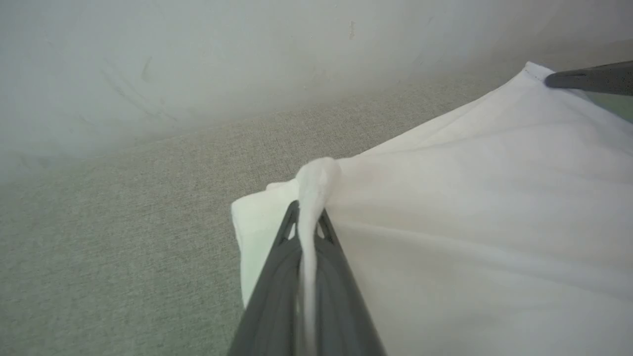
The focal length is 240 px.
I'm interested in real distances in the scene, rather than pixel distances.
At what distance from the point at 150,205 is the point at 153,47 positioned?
0.582 feet

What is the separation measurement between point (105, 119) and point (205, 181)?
23.2 centimetres

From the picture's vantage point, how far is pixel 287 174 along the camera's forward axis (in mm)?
179

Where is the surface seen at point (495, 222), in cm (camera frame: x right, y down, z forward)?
(11.1, 3.0, 14.6)

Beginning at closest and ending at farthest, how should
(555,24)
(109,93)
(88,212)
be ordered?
(88,212), (109,93), (555,24)

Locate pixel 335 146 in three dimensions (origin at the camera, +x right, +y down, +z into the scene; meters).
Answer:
(0.017, -0.022, 0.197)

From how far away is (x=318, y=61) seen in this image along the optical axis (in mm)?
300

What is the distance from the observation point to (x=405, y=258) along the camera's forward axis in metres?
0.133

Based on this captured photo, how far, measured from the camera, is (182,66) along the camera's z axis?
267 millimetres

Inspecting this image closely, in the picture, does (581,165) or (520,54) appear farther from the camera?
(520,54)

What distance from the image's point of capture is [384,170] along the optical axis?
0.168 meters

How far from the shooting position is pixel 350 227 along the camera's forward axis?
0.141 metres

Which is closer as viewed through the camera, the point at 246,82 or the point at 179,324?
the point at 179,324

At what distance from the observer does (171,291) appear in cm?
13.1

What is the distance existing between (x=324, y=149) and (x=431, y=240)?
10.0 cm

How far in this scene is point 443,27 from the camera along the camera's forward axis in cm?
29.8

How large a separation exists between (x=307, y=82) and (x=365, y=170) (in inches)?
7.90

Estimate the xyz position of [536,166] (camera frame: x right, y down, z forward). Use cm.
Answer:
(16.5, -0.6, 17.4)

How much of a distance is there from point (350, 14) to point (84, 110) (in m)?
0.331

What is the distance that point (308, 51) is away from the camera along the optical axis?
28.6 centimetres

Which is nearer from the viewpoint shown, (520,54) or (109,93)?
(109,93)

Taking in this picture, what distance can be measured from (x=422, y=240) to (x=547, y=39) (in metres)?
0.435

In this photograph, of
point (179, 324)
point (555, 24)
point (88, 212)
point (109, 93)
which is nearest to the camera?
point (179, 324)
